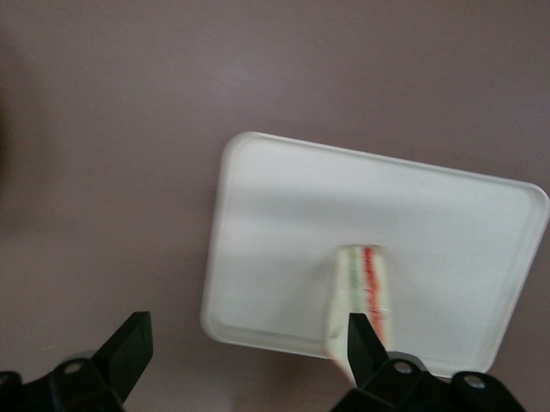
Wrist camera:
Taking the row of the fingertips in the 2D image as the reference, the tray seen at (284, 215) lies above it.
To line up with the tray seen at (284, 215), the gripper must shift right.
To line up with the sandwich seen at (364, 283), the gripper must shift right.
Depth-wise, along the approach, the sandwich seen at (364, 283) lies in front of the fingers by 24 centimetres.
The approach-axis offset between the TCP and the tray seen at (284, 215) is 24 centimetres.
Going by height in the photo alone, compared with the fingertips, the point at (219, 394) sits lower.
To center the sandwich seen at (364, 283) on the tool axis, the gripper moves 12 centimetres right and 8 centimetres down.
